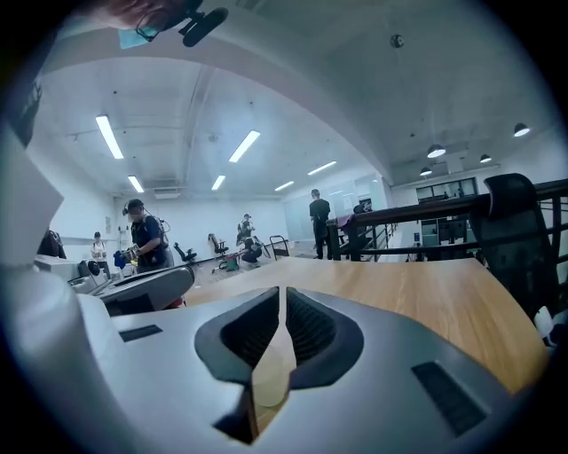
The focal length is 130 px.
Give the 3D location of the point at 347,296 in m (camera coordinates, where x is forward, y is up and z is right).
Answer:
(0.429, -0.266, 0.231)

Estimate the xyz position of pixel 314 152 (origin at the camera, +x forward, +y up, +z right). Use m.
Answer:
(4.826, 2.802, 1.183)

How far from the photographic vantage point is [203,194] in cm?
546.1

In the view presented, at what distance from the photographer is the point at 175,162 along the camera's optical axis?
3351mm

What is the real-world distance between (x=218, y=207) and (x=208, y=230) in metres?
1.207

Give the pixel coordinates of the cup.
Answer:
(269, 377)

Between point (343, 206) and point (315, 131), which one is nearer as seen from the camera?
point (315, 131)

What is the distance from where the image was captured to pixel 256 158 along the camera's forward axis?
4537mm

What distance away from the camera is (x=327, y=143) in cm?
425.6

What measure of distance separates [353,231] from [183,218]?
6.279 metres

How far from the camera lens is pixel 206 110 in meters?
2.101

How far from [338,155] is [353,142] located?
11.835ft

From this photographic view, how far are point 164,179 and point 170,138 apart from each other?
7.465ft

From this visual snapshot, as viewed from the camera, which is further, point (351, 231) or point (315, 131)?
point (315, 131)

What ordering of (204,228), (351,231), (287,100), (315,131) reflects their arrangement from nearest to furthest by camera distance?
(351,231) → (287,100) → (315,131) → (204,228)

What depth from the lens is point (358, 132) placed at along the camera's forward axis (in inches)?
65.96

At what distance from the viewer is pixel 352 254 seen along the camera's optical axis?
0.900 m

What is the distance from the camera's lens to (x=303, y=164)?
18.779ft
